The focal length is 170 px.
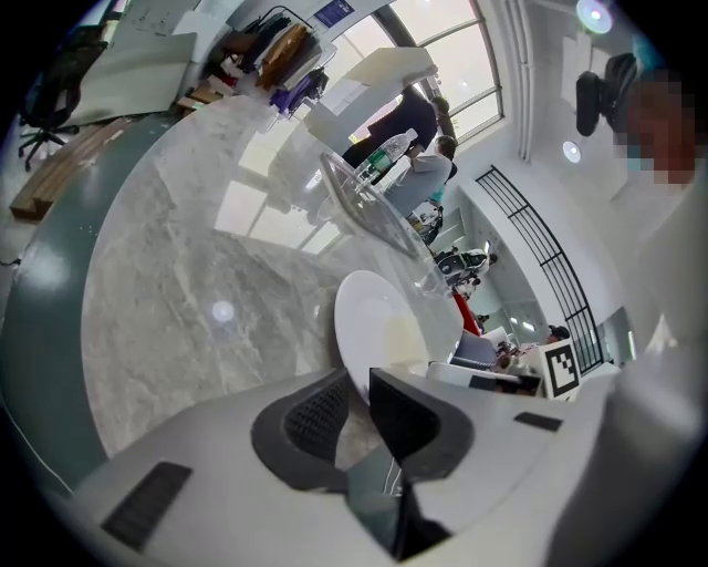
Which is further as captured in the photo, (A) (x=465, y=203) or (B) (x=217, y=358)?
(A) (x=465, y=203)

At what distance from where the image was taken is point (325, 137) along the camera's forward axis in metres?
1.272

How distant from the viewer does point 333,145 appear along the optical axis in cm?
136.4

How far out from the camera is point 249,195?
0.397ft

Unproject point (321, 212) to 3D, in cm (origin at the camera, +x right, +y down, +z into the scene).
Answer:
(-4.5, -9.3, 20.1)

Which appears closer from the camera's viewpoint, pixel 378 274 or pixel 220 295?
pixel 220 295

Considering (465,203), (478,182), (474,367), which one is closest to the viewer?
(474,367)

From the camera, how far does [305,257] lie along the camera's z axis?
0.140 meters

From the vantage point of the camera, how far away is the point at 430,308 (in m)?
0.378

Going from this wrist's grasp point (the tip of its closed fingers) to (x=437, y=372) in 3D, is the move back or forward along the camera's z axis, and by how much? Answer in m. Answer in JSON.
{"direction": "forward", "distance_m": 0.053}

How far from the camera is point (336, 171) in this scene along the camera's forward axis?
0.343 m

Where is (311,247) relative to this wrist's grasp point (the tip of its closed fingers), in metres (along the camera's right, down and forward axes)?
(-0.051, -0.089, 0.043)

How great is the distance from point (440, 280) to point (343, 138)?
5.278 feet

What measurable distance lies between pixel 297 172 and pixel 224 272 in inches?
7.81

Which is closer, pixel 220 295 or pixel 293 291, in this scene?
pixel 220 295

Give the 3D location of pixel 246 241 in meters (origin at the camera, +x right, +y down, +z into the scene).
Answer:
(-0.076, -0.030, 0.101)

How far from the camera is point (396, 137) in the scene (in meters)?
0.386

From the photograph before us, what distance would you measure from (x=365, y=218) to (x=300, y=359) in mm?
286

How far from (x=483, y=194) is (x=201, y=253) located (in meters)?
5.724

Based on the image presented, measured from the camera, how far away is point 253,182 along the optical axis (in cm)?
13.2

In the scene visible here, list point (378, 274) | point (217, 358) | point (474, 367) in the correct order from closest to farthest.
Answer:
point (217, 358) < point (378, 274) < point (474, 367)

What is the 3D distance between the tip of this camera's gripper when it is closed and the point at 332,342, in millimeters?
33

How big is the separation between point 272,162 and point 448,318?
0.591m

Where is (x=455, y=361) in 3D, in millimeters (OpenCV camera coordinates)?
(331, 258, 481)

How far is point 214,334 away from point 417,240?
0.911m

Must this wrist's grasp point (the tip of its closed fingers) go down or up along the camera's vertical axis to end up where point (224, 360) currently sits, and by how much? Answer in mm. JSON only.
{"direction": "up", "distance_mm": 18}

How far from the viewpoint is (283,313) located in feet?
0.328
